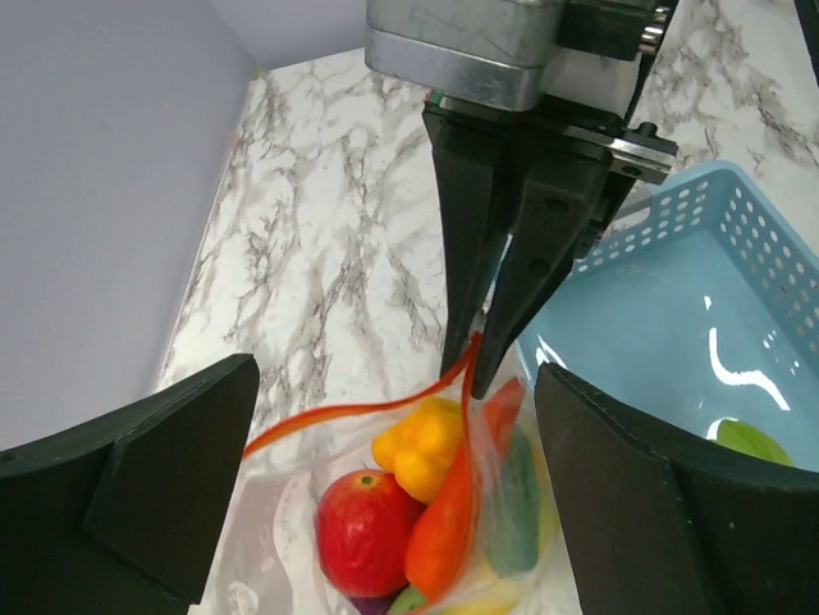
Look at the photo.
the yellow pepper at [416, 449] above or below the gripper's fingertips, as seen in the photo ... Below.
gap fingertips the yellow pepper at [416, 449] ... 0.181 meters.
